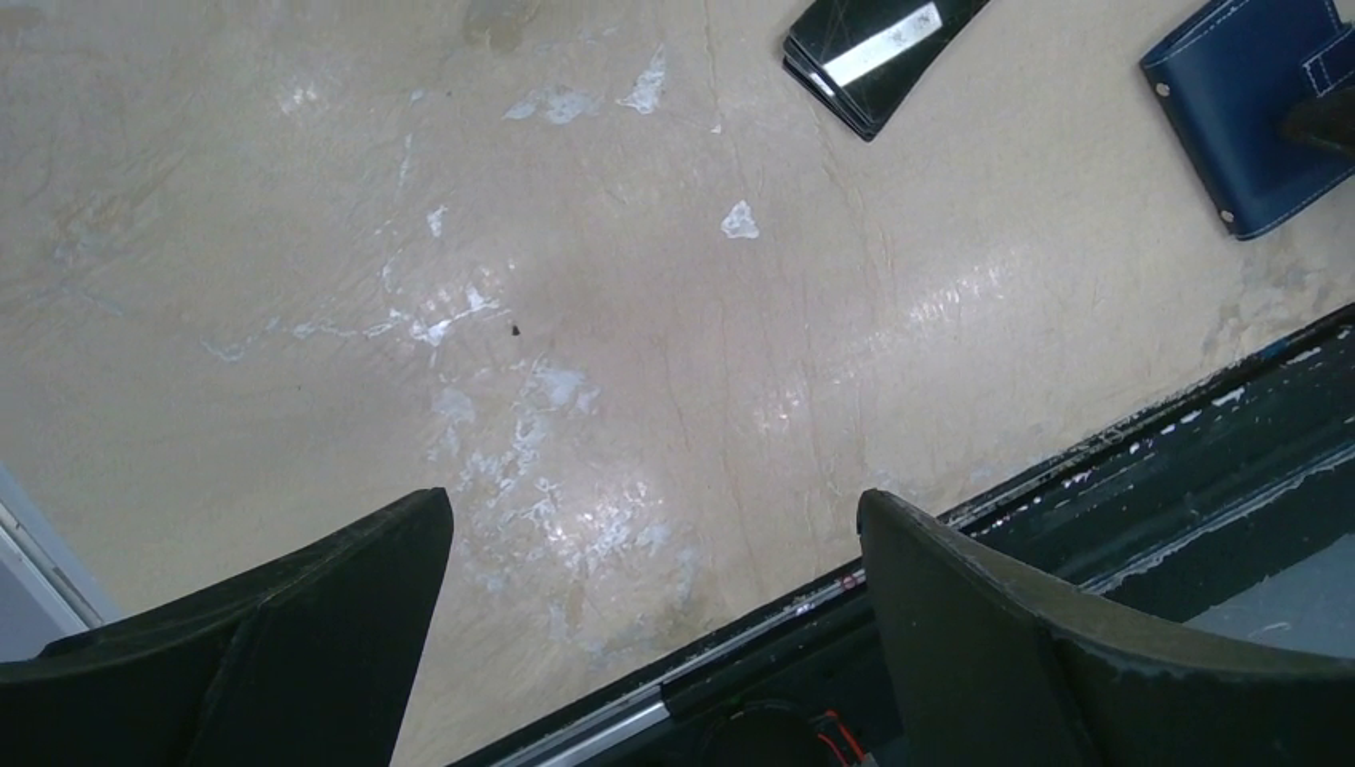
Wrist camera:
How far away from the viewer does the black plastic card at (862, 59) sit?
roughly 294 mm

